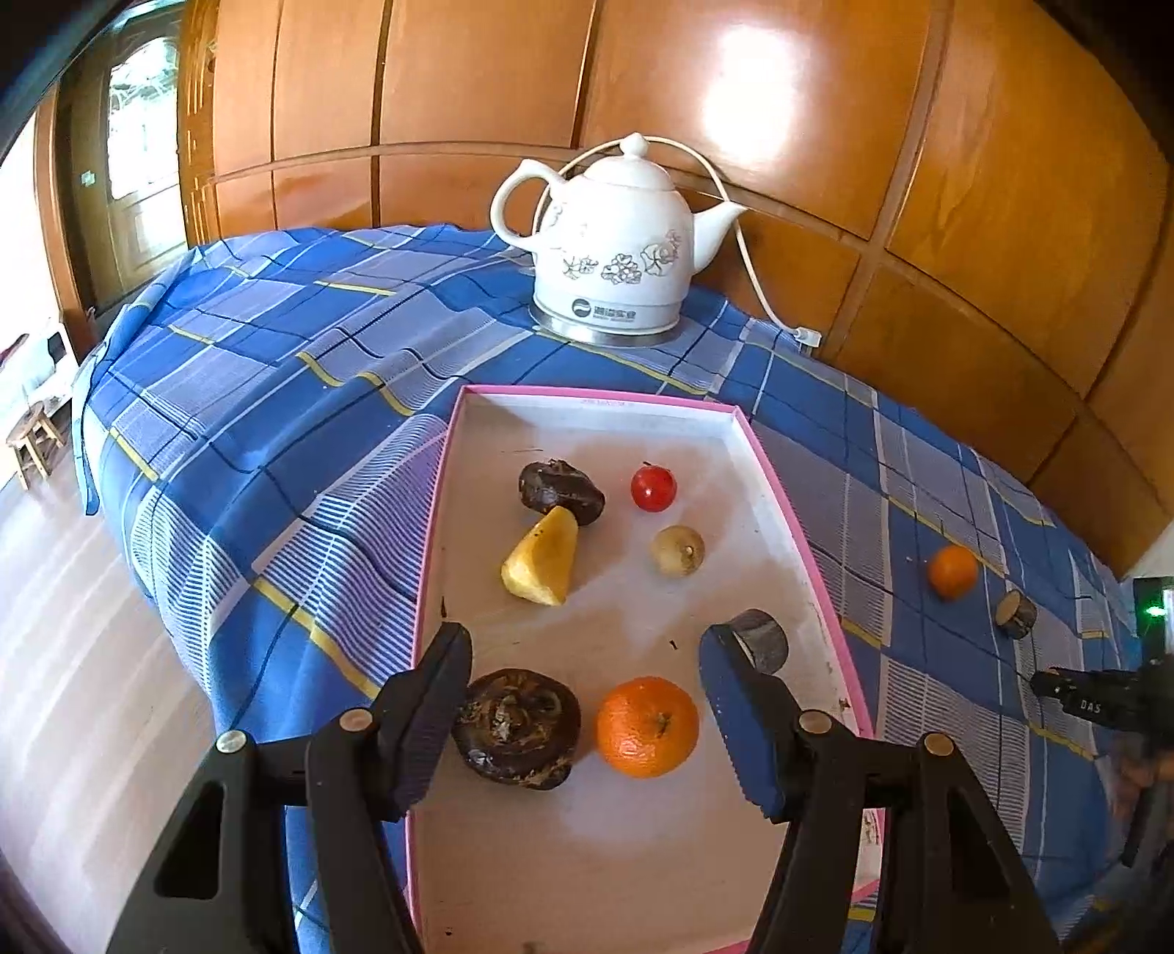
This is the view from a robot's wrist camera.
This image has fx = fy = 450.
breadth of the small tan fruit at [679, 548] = 25 mm
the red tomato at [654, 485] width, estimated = 25 mm
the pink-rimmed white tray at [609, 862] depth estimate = 134 mm
